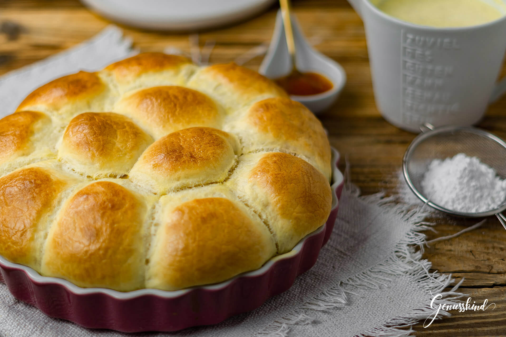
the caramel sauce in dish at (304, 84) real-world length (metres) ... 0.056
nearer to lens (the golden brown bun at (206, 240) / the caramel sauce in dish at (304, 84)) ... golden brown bun
the golden brown bun at (206, 240) measured width (metres) ... 0.077
